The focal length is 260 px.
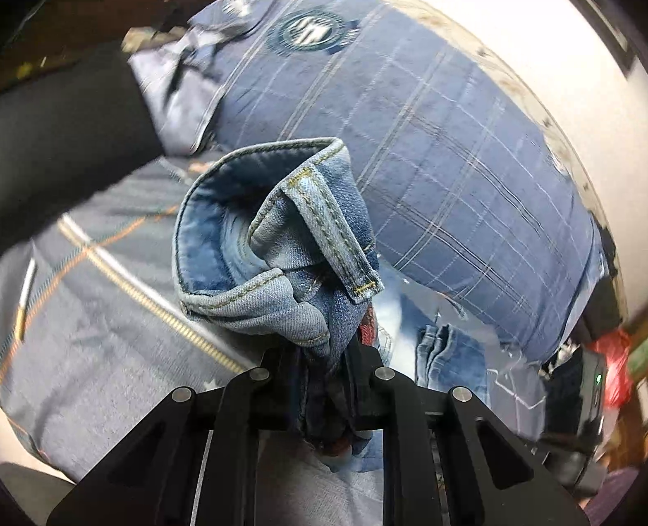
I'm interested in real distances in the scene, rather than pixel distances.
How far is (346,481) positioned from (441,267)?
418mm

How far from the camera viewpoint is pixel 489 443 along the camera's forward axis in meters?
0.046

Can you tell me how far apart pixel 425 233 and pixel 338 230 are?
41.6 centimetres

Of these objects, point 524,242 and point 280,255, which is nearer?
point 280,255

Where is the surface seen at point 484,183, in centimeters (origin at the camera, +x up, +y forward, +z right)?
(15.4, 40.2, 30.9)

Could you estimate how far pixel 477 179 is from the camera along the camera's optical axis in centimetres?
40.2

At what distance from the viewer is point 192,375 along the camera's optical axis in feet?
0.546

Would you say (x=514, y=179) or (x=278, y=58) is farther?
(x=514, y=179)

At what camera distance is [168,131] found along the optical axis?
0.975 feet

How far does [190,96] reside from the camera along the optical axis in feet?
1.033

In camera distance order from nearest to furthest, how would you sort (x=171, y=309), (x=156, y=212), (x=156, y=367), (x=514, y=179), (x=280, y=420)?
(x=280, y=420) → (x=156, y=367) → (x=171, y=309) → (x=156, y=212) → (x=514, y=179)

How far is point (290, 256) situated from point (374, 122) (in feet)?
1.304

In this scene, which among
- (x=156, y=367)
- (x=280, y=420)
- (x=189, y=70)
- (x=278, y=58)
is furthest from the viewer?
(x=278, y=58)

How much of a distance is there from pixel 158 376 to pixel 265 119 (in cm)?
41.6

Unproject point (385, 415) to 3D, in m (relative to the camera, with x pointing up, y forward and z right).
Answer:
(-0.044, 0.063, 0.018)

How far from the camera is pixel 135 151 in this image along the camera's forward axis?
0.850 ft

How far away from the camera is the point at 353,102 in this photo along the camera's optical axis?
372 mm

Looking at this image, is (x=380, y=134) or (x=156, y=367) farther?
(x=380, y=134)

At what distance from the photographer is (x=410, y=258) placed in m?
0.473

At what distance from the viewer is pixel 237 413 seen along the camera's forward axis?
57 millimetres

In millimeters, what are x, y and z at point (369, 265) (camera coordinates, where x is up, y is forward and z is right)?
(-1, 80, 14)

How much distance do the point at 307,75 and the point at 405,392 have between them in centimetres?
47.1

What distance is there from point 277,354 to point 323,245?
0.137 ft
